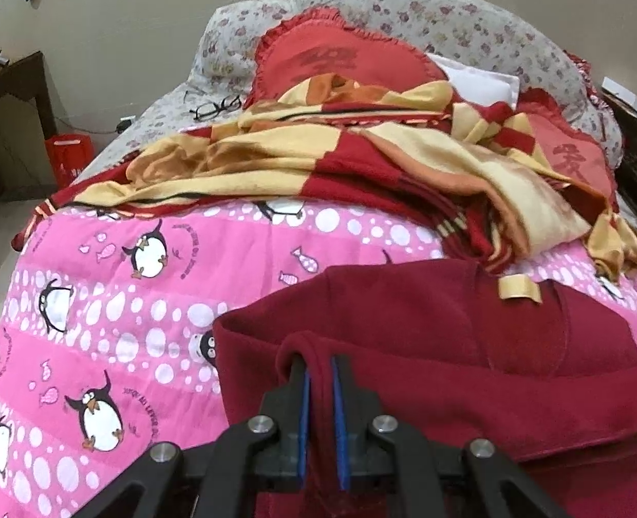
Operator: At which pixel can you see the penguin quilt, and how far away, in centimetres? (Use "n/a" if it's out of view.)
Robot: [124, 321], 19.7 centimeters
